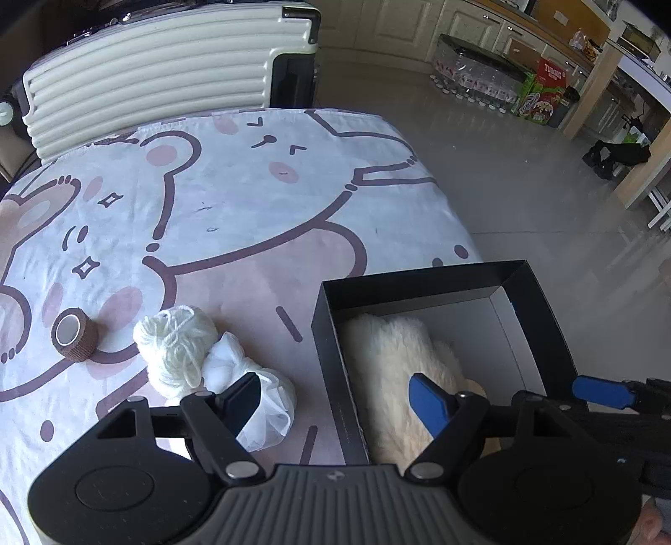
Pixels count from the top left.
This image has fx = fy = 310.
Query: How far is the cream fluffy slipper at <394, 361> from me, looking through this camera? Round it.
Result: Roughly 19 cm
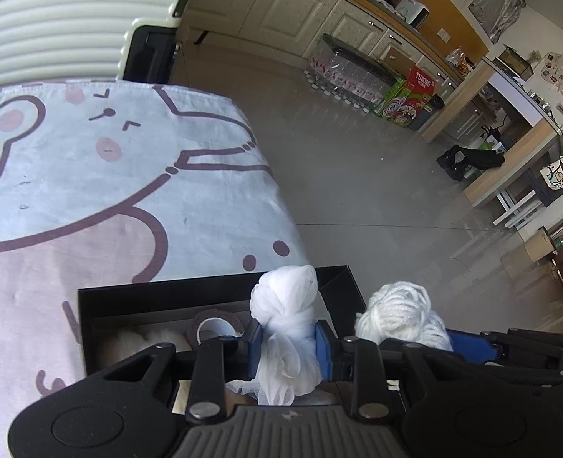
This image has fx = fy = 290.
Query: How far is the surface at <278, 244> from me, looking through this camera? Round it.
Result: Roughly 31 cm
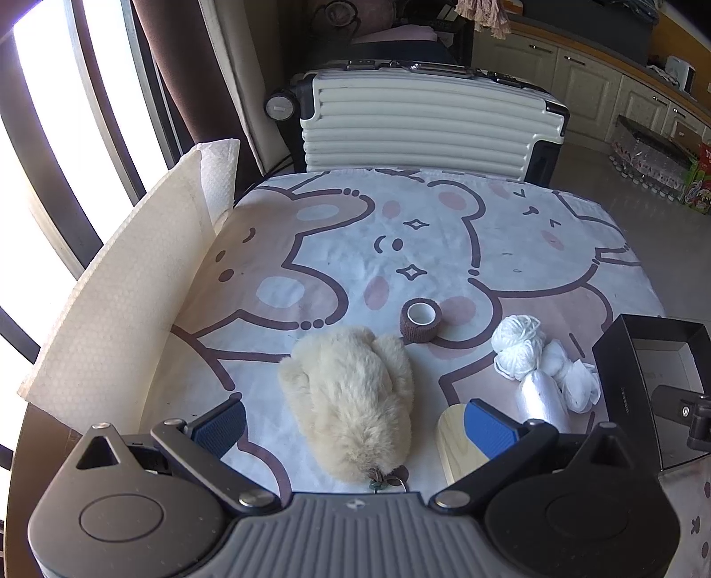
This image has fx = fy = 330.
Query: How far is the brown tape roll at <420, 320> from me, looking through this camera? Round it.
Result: Roughly 35 cm
